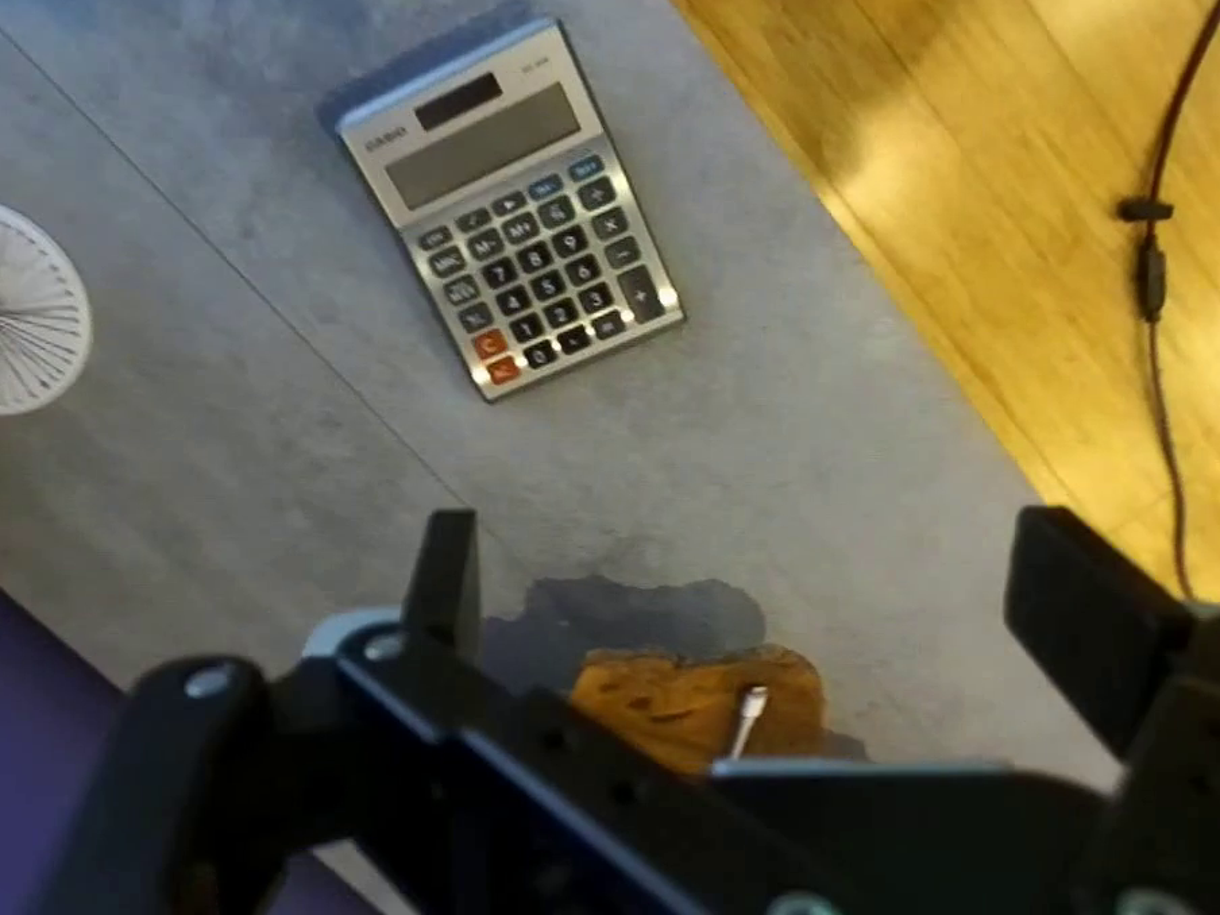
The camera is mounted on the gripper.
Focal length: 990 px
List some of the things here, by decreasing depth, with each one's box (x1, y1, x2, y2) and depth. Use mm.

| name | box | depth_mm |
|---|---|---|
| brown wooden block | [571, 645, 825, 775] | 504 |
| silver calculator | [337, 19, 684, 401] | 435 |

